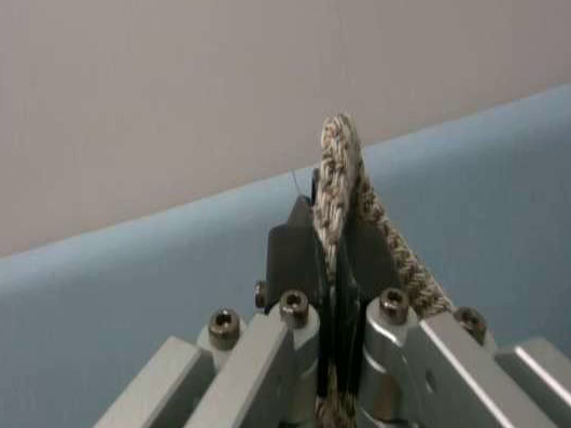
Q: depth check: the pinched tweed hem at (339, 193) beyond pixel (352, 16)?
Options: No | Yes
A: No
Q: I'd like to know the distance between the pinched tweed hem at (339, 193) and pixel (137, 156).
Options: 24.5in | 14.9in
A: 24.5in
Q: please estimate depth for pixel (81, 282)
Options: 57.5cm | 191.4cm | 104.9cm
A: 57.5cm
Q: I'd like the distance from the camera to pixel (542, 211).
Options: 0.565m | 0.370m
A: 0.565m
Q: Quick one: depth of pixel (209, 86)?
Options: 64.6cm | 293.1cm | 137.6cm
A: 64.6cm
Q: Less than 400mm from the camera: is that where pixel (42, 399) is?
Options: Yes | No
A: No
